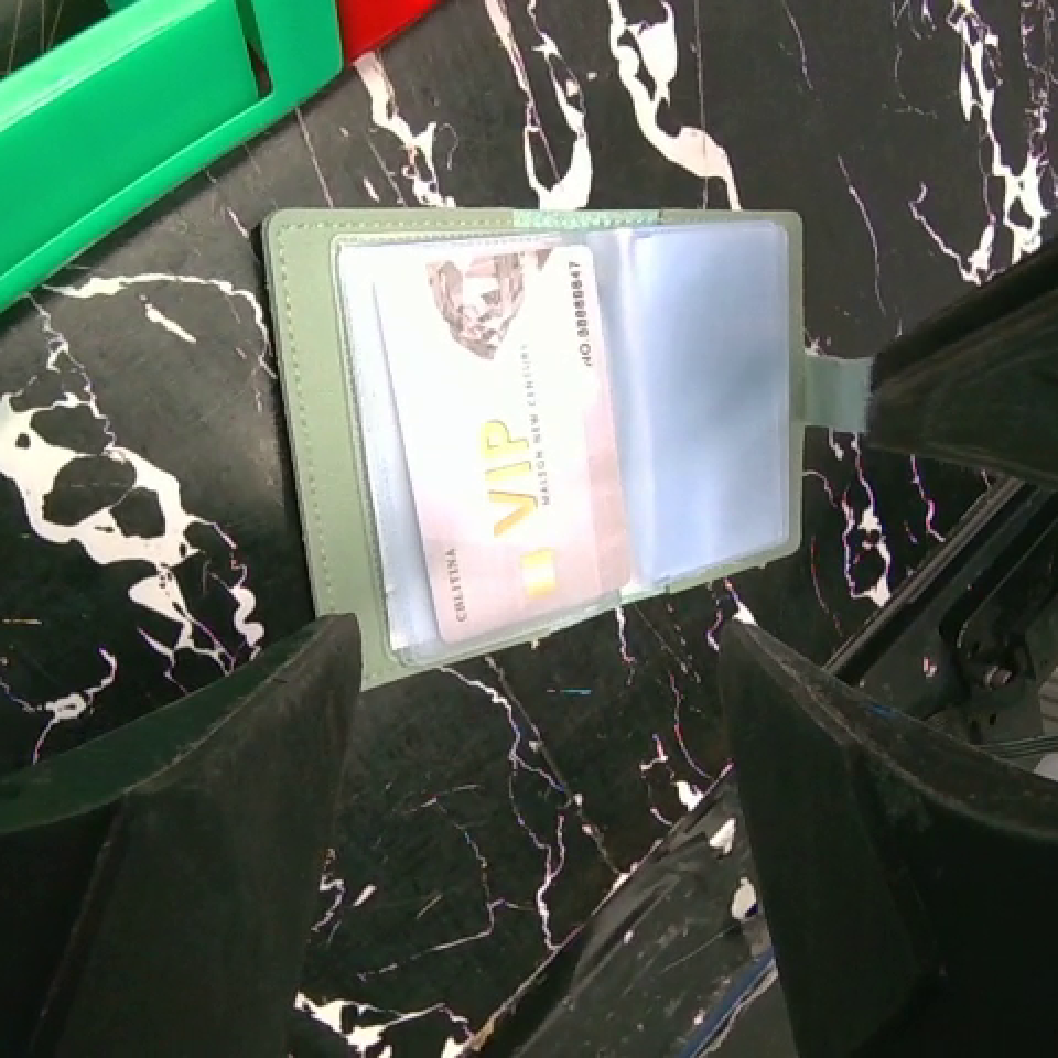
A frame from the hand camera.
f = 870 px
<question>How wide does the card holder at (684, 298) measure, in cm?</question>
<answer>approximately 10.3 centimetres</answer>
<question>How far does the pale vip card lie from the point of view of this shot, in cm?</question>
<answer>approximately 19.7 centimetres</answer>
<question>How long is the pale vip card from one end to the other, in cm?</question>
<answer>approximately 8.9 centimetres</answer>
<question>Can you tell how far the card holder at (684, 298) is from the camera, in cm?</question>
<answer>approximately 22.7 centimetres</answer>
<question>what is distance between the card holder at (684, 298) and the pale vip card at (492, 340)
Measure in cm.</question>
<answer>approximately 5.9 centimetres</answer>
